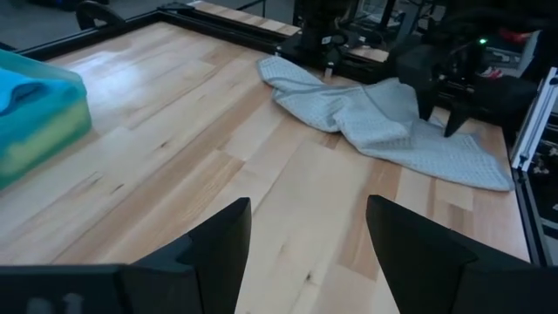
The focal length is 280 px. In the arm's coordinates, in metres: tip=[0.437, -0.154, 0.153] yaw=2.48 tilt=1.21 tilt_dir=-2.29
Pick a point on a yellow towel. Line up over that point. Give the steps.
Yellow towel: at (44, 140)
Going straight down, the gripper lands: below the picture
Error right in the picture ≈ -0.252 m
Error up in the picture ≈ 0.172 m
Picture right, in the arm's axes = (cos(yaw), sin(yaw)) = (cos(2.48), sin(2.48)) = (-0.789, 0.614)
Picture up, in the arm's axes = (-sin(yaw), cos(yaw)) = (-0.614, -0.789)
Move = error right × picture right + error up × picture up = -0.252 × (-0.789, 0.614) + 0.172 × (-0.614, -0.789) = (0.093, -0.290) m
Goal = tip + move = (0.437, -0.154) + (0.093, -0.290) = (0.530, -0.444) m
Distance to move = √(0.093² + (-0.290)²) = 0.305 m
Lined up before moving (within 0.02 m)? 0.305 ≥ 0.02, so no
